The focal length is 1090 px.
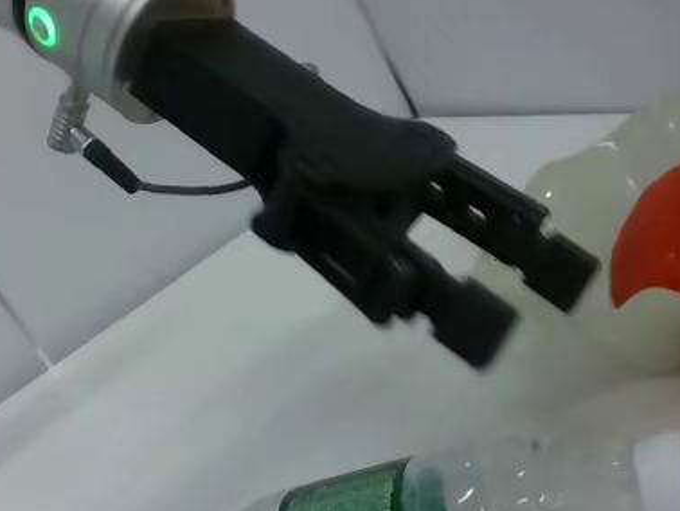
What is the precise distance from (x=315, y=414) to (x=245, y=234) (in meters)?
0.382

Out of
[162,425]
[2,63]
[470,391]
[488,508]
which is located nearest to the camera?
[488,508]

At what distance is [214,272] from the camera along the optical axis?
0.907m

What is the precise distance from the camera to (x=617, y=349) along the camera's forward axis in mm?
475

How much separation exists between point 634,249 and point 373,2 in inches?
21.82

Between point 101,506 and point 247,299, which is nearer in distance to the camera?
point 101,506

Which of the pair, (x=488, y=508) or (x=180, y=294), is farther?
(x=180, y=294)

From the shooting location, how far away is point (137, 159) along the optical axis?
0.918 meters

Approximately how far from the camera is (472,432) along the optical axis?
0.508m

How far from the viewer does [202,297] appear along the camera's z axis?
0.867 metres

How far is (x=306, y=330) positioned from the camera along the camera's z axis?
2.324ft

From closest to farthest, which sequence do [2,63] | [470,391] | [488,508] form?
[488,508] < [470,391] < [2,63]

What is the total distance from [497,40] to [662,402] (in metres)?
0.441

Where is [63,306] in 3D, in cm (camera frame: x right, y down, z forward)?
(-23.1, 4.3, 90.6)

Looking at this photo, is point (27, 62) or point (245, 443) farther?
point (27, 62)

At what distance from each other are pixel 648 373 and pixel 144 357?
43.4 centimetres

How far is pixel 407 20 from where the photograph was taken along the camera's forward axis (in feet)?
3.047

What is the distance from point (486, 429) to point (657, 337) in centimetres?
9.5

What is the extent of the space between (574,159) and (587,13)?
0.623 ft

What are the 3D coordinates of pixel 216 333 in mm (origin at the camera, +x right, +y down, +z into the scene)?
(-89, 57, 783)

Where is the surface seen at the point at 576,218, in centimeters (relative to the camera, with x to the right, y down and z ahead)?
(12.2, -1.9, 57.1)

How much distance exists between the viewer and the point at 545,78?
82.0cm

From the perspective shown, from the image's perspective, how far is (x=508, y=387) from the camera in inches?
20.81
